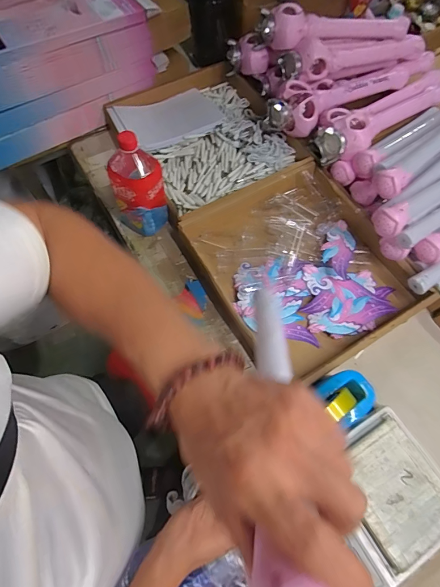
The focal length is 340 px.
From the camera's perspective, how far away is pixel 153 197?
62.1 centimetres

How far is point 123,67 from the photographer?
742mm

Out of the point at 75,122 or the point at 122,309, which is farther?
the point at 75,122

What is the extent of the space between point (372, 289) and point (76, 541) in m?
0.612

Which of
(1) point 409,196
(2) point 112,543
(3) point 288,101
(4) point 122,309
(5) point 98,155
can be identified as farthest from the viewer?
(5) point 98,155

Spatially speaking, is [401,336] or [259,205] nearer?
[401,336]

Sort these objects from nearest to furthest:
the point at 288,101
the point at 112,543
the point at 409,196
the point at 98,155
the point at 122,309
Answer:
the point at 122,309
the point at 112,543
the point at 409,196
the point at 288,101
the point at 98,155

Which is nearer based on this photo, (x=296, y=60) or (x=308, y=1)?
(x=296, y=60)

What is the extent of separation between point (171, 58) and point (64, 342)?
3.453ft

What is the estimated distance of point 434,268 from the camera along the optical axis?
24.12 inches

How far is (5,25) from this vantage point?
641mm

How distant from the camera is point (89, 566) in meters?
0.286

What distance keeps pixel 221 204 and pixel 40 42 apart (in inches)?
17.78

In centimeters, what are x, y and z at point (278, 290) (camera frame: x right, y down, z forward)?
(11.1, -0.5, 65.1)

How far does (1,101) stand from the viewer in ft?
2.193

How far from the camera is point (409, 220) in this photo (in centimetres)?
60.4

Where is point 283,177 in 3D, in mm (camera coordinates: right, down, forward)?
(138, -251, 735)

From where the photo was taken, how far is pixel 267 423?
180mm

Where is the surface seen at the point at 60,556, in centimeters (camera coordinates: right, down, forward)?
(-12.4, 20.4, 26.9)

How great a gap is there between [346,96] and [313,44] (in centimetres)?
13.2

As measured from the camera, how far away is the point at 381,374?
631 mm

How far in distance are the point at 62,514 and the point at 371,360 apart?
54.6cm

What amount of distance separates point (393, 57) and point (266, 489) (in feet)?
3.462
